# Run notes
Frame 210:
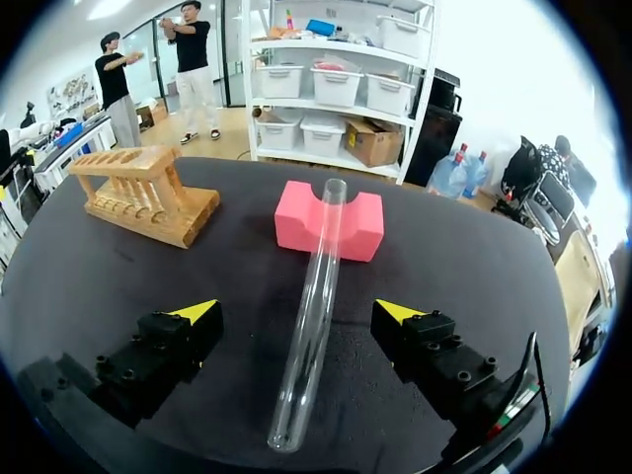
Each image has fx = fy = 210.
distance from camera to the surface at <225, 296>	5.6 inches
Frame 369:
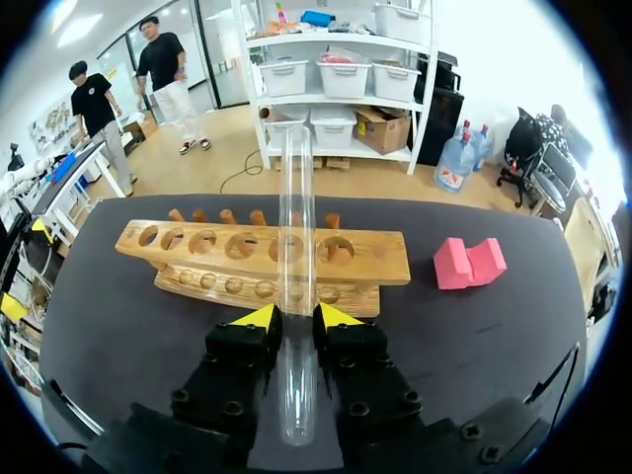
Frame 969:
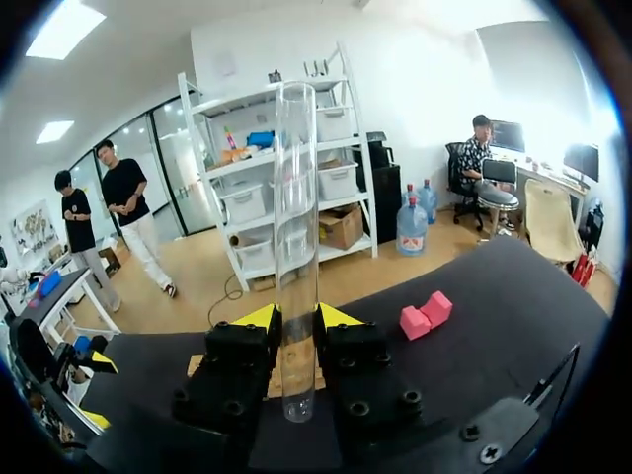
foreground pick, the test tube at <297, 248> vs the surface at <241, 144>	the test tube at <297, 248>
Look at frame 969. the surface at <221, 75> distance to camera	53.0 inches
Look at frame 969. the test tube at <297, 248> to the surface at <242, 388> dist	2.5 inches
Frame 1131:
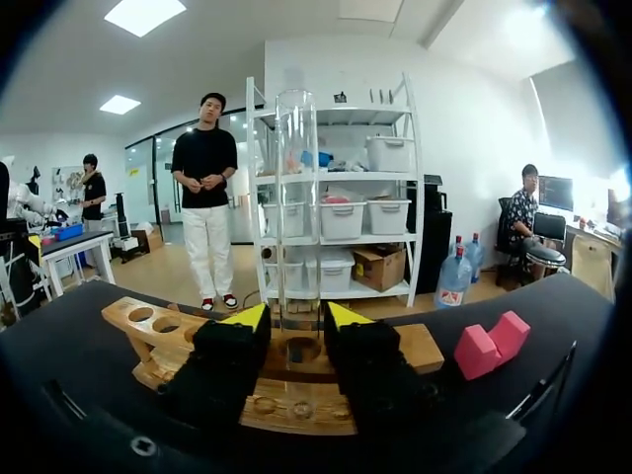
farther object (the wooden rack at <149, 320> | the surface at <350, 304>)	the surface at <350, 304>
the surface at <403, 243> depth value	59.5 inches
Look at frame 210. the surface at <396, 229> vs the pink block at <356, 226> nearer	the pink block at <356, 226>
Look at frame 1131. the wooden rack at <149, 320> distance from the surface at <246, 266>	98.3 inches
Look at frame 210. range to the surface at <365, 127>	48.0 inches
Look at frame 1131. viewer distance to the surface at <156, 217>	142.1 inches
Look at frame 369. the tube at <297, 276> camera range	4.0 inches
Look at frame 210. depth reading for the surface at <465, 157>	50.6 inches
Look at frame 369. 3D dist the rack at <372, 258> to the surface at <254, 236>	2.9 inches
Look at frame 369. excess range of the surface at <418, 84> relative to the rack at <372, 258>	35.1 inches
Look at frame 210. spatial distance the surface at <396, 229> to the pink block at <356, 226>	2.9 inches
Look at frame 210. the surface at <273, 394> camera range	3.8 inches
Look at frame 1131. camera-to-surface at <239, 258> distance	109.7 inches
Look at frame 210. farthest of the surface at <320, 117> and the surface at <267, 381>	the surface at <320, 117>
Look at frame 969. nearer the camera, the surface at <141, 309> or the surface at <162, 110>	the surface at <141, 309>
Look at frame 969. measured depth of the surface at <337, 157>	72.1 inches
